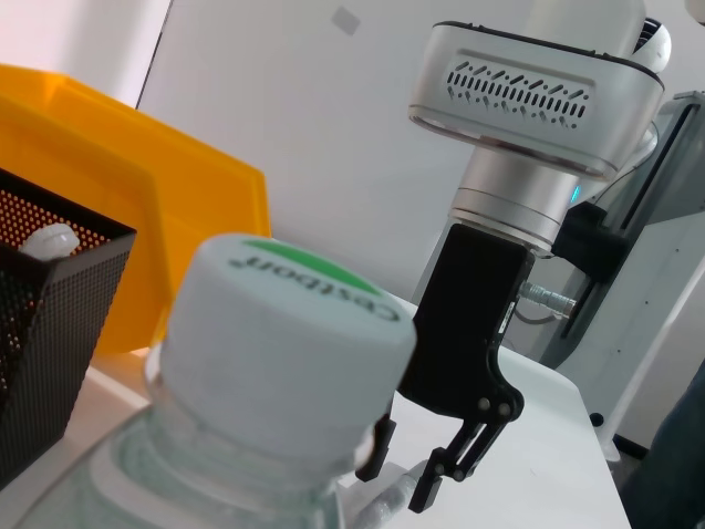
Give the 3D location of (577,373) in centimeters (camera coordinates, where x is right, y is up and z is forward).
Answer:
(65.1, -31.7, 197.4)

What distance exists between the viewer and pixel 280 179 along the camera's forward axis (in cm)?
81.7

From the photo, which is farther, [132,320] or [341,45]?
[341,45]

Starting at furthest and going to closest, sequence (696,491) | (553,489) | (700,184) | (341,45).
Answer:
(700,184) > (696,491) > (341,45) > (553,489)

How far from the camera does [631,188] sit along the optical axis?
6.235 feet

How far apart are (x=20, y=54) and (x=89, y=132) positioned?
0.144m

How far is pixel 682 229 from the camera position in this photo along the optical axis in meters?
1.850

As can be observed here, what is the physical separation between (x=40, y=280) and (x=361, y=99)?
1.976 feet

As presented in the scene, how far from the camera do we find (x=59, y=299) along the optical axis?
0.807 ft

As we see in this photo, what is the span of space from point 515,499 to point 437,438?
6.5 cm

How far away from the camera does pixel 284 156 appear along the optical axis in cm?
81.0

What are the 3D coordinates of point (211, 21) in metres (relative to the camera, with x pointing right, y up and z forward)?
(-0.162, 0.281, 0.783)

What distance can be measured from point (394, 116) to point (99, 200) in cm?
47.9

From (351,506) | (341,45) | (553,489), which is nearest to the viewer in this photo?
(351,506)

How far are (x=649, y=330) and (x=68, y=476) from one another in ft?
6.124

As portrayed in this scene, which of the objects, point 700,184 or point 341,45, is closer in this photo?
point 341,45

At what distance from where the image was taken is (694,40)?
225.9cm

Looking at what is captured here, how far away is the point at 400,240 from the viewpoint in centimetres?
82.0

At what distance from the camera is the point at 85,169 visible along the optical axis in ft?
1.200

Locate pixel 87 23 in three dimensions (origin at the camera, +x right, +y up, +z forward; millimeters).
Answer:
(-253, 231, 650)

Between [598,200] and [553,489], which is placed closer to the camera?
[553,489]

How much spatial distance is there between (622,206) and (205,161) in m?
1.671

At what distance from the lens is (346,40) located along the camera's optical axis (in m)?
0.773
